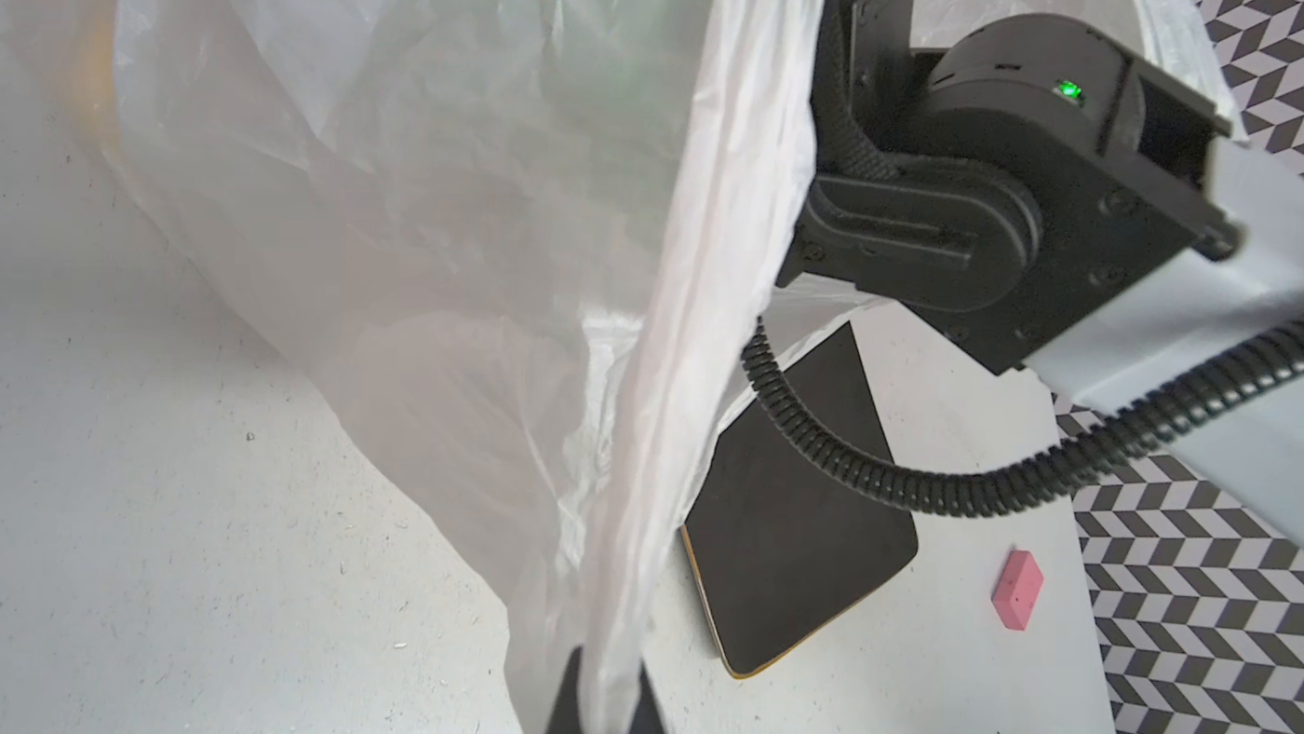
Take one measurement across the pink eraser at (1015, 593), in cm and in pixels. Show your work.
Actual size: about 6.8 cm
Edge pixels: (1004, 624), (1030, 553)
Apparent size = sqrt((1030 - 1004)^2 + (624 - 553)^2) = 76 px
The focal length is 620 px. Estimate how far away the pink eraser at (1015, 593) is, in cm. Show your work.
Distance = focal length * actual size / apparent size = 620 * 6.8 / 76 = 55.5 cm
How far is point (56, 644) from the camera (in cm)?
22.4
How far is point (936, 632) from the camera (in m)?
0.481
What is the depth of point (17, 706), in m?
0.216
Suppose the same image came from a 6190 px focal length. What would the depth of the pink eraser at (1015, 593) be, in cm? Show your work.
Distance = focal length * actual size / apparent size = 6190 * 6.8 / 76 = 553.8 cm
